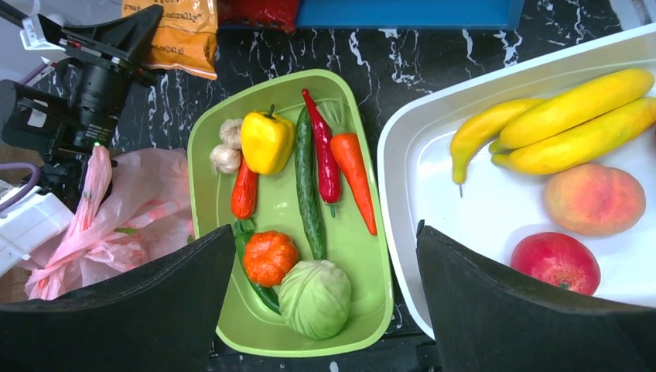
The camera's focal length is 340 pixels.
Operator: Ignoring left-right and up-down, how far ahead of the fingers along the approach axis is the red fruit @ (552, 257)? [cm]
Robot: 7.3
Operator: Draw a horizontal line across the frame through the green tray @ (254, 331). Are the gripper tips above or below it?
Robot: above
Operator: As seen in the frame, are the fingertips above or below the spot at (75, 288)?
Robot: above
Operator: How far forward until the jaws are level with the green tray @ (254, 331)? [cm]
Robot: 7.7
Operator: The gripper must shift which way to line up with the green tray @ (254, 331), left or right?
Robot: left
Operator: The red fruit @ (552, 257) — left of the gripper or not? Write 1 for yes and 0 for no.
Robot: 0
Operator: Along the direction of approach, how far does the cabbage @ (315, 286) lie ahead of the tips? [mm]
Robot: 93
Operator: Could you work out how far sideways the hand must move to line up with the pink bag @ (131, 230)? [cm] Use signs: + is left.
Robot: +25.0
